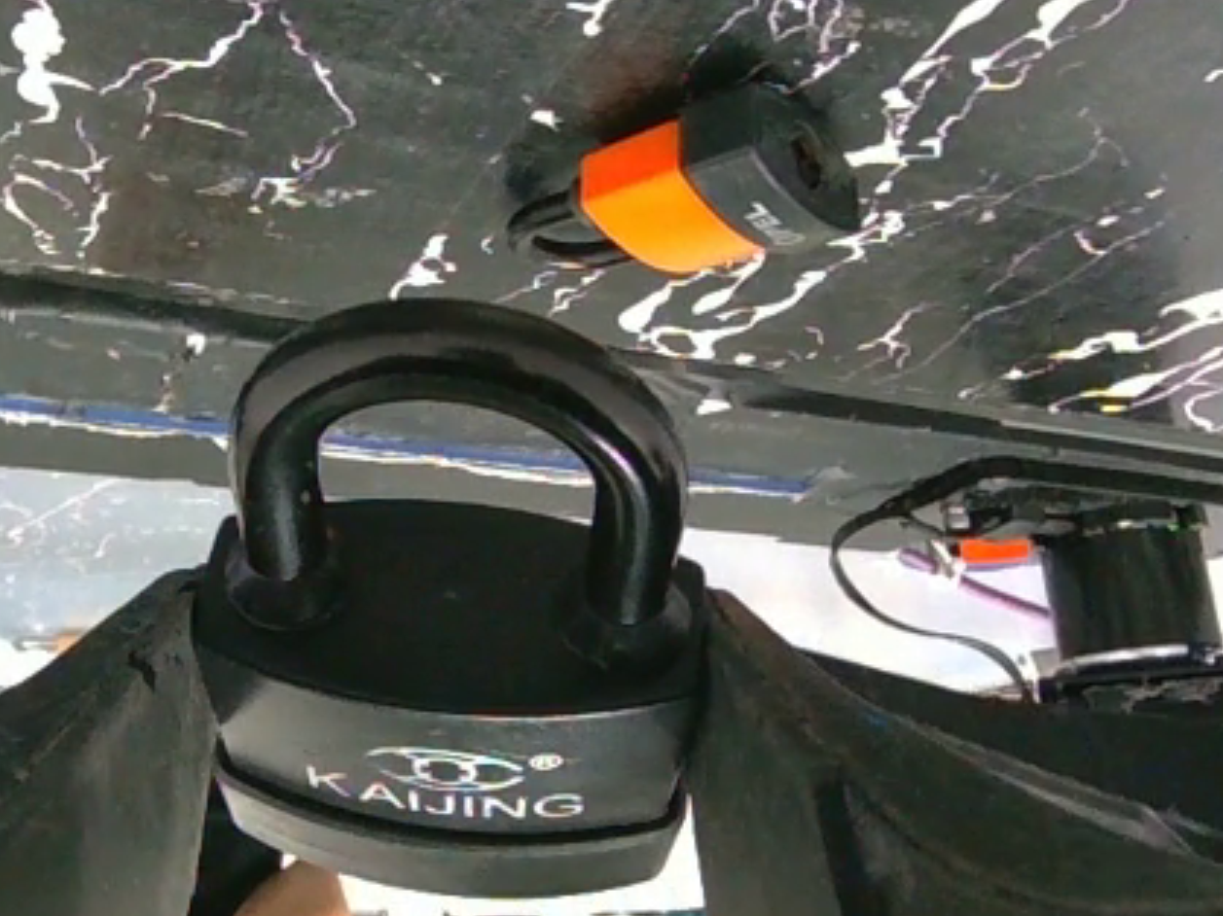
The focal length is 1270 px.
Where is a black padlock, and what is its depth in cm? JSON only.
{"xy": [450, 649], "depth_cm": 12.6}
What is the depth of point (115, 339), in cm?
35.9
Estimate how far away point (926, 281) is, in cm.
33.1
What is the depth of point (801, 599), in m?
0.67
